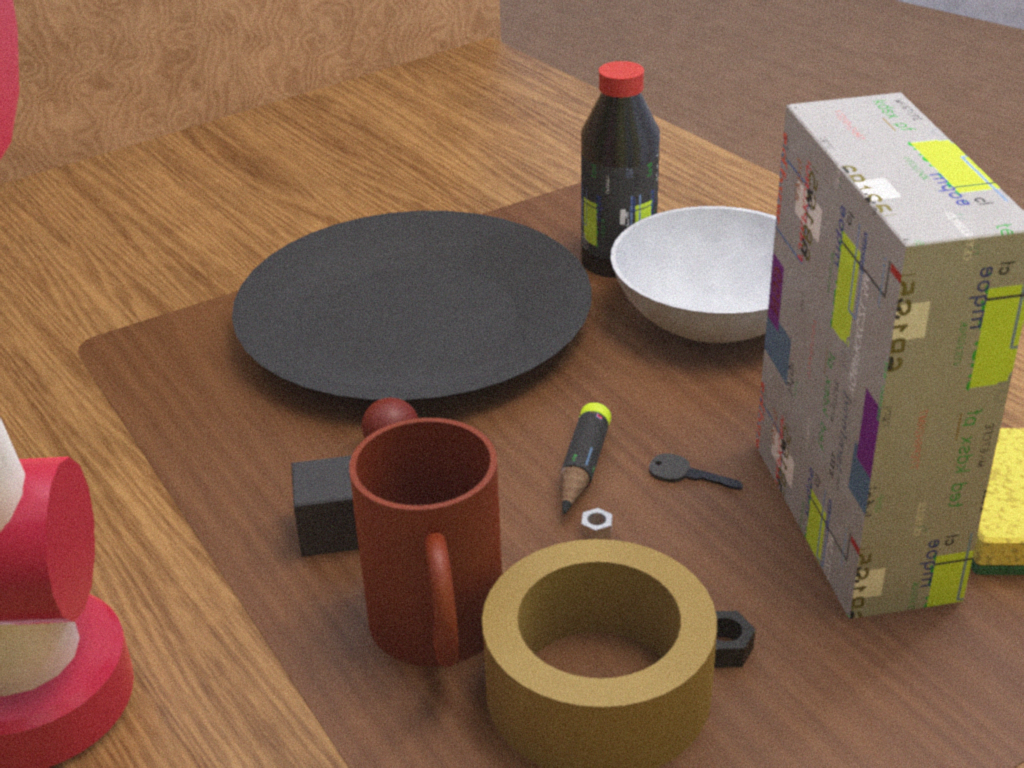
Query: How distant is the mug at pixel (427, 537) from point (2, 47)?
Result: The distance is about 0.346 m.
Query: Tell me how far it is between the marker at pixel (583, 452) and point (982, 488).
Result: roughly 0.225 m
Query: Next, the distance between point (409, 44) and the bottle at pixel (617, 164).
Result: approx 0.457 m
